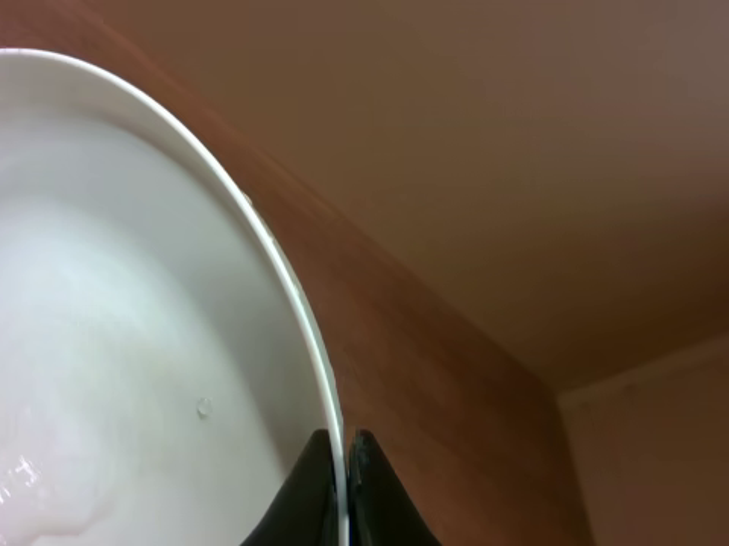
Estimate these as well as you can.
Between the point at (340, 326) and the point at (195, 451), the one that comes first in depth is the point at (195, 451).
The point at (116, 370) lies at roughly 4.5 inches from the camera.
Of the point at (702, 445) and the point at (263, 425), the more distant from the viewpoint is the point at (702, 445).
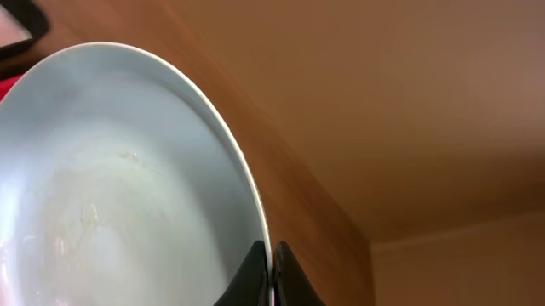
Between the point at (522, 85) and the point at (286, 292), the one that comes first in depth is the point at (286, 292).
The point at (447, 20) lies at roughly 18.0 inches from the camera.
Of the point at (507, 18) and the point at (430, 287), the more distant from the viewpoint is the point at (430, 287).
